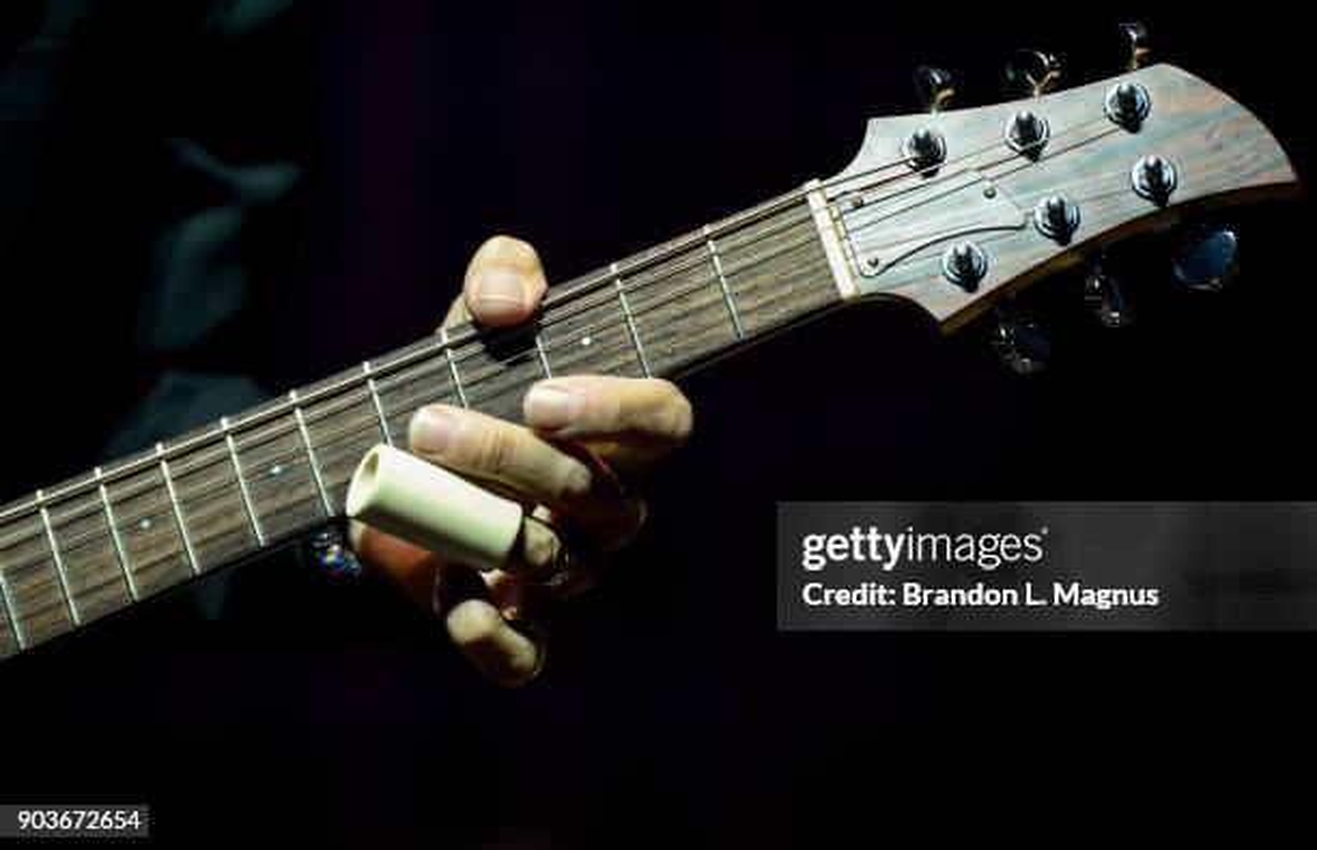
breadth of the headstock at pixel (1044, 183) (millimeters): 81
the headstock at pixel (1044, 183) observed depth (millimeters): 639
